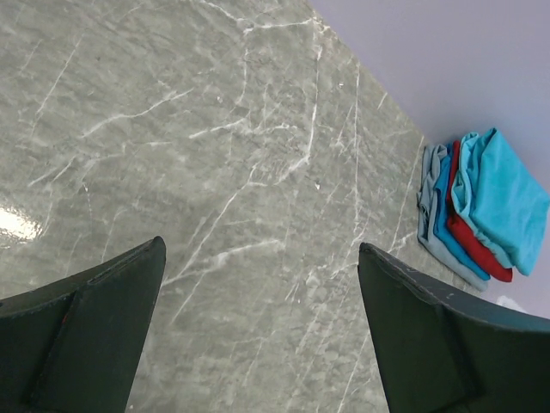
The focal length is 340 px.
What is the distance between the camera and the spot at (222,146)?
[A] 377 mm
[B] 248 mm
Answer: [A] 377 mm
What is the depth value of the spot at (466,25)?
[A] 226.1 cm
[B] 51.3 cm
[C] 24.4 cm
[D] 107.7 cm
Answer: [B] 51.3 cm
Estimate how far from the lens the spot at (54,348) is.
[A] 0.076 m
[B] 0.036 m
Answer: [A] 0.076 m
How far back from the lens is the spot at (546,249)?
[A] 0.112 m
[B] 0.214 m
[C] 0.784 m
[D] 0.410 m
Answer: [C] 0.784 m
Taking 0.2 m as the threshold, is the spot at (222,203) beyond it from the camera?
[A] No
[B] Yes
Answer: [B] Yes
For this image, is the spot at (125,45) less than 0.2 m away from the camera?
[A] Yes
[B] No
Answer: [B] No
